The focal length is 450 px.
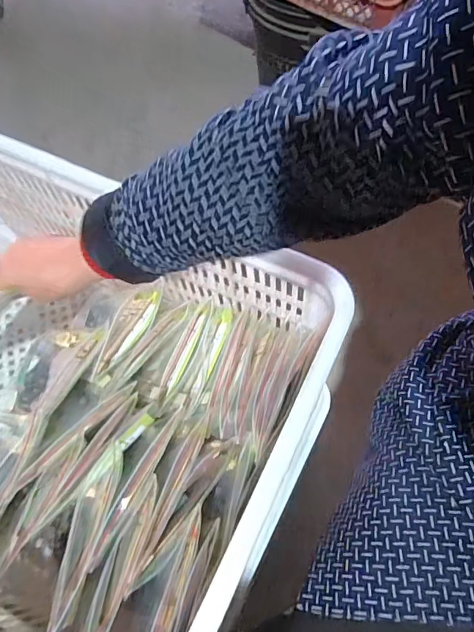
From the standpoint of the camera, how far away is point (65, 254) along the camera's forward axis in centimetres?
46.2

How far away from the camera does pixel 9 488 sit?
50.1cm

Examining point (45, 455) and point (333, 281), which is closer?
point (333, 281)

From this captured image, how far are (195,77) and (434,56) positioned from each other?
5.180 feet

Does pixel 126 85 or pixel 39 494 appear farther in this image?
pixel 126 85

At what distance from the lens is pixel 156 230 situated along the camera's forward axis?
38.0 centimetres

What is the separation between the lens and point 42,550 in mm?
629

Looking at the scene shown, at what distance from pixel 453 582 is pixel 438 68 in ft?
1.245

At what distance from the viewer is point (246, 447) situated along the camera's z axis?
464 mm

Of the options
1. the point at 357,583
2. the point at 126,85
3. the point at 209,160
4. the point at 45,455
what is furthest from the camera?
the point at 126,85

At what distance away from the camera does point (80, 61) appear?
155.8cm

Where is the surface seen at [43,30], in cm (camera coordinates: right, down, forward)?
(-63.1, -96.4, 152.7)

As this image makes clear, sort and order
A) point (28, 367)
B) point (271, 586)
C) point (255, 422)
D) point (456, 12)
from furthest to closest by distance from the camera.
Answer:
point (271, 586) → point (28, 367) → point (255, 422) → point (456, 12)

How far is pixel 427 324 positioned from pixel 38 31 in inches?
61.69

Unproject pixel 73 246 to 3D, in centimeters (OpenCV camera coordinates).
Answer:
(-15.4, -7.1, 46.0)

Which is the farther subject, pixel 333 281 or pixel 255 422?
pixel 255 422

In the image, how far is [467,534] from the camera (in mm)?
364

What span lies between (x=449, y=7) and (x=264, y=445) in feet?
1.274

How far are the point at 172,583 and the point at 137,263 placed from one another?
0.294 meters

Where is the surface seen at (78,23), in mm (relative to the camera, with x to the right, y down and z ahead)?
(-520, -992, 1514)

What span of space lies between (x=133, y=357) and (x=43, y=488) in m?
0.163

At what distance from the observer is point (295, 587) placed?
820mm

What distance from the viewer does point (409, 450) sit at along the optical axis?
0.414 m
